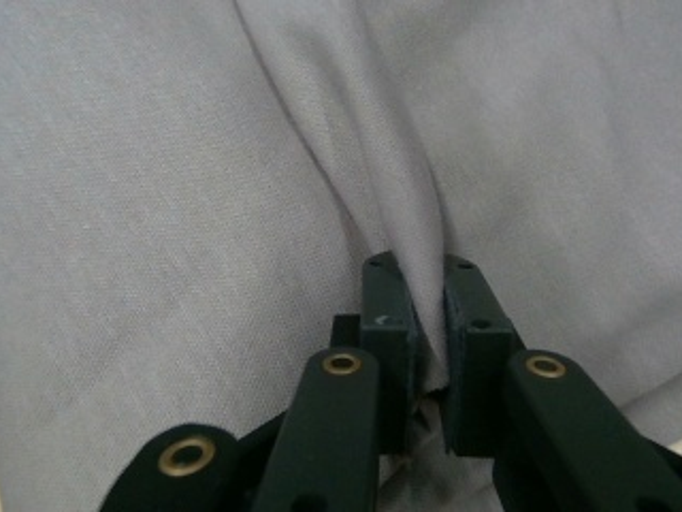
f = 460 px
1. From where the camera is, is the surface at (448, 272) the more distant one compared to the surface at (550, 400)?
Yes.
2. The surface at (261, 171) — depth (mm)? Roughly is fine. Digits only.
111
3. i need the depth for the surface at (71, 261)
Answer in mm. Roughly is fine. Digits only.
106
4. Measure how far the surface at (71, 261) and the surface at (275, 476) are from each other. Answer in mm. Roughly is fine. Digits only.
79
5. Which is closer to the camera if you compare the surface at (43, 321) and the surface at (275, 476)?
surface at (275, 476)
6. i need the depth for the surface at (299, 146)
Answer in mm. Roughly is fine. Digits only.
119
